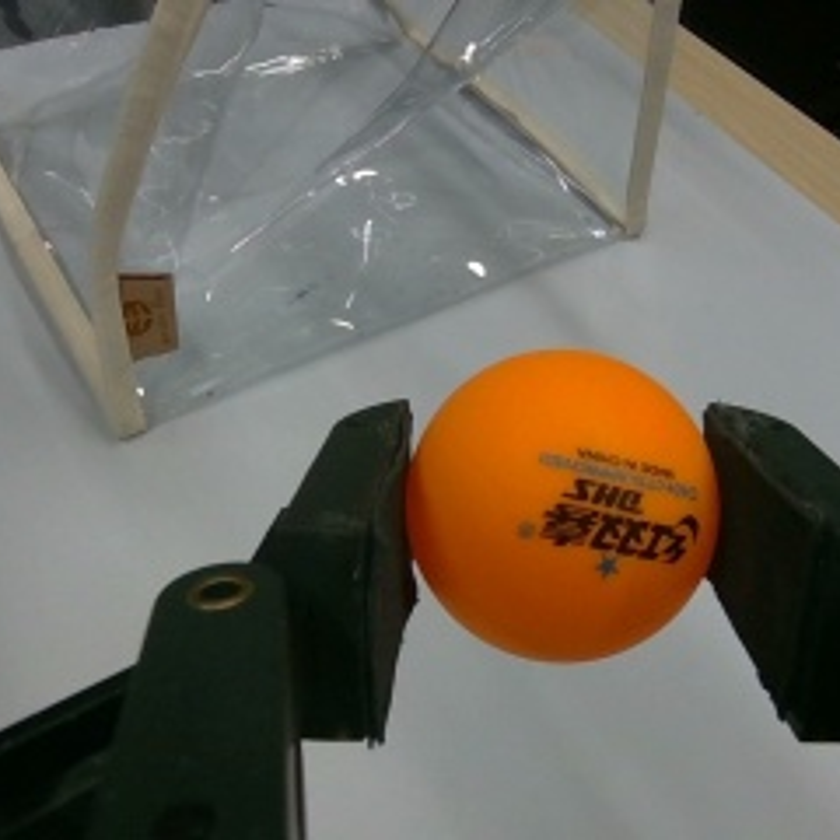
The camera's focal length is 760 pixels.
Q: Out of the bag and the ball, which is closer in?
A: The closer one is the ball.
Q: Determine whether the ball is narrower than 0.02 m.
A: no
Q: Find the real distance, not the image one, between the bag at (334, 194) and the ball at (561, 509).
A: My estimate is 0.327 m.
